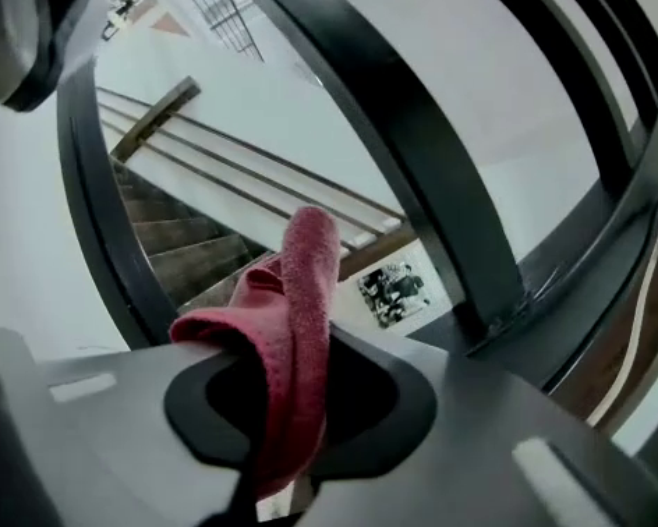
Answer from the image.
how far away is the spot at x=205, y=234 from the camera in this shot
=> about 1.21m
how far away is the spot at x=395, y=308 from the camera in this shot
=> about 4.15m
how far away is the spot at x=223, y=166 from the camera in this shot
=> about 1.31m
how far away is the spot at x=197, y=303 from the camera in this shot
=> about 0.60m
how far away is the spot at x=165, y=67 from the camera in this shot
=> about 1.10m
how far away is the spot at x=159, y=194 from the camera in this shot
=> about 1.24m
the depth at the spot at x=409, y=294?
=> about 3.86m
